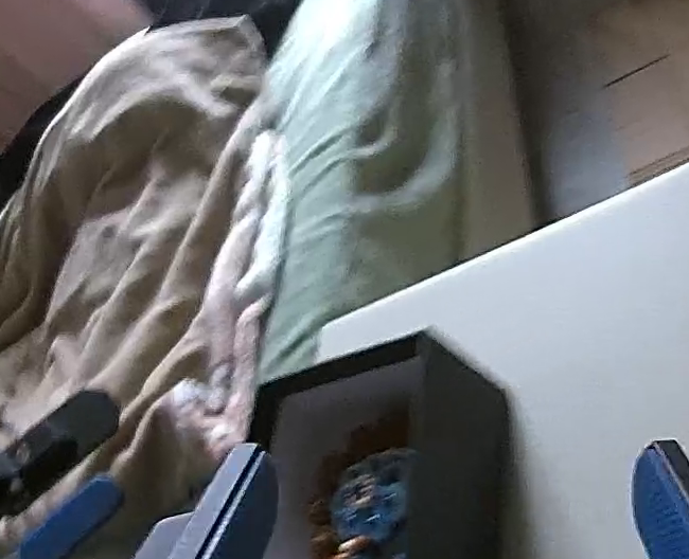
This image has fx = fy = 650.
Q: the camera and the point at column 27, row 160 more than 50in apart?
A: No.
Q: the camera and the point at column 155, row 223 more than 50in apart?
A: No.
Q: the camera and the point at column 678, row 218 more than 20in apart?
A: No.
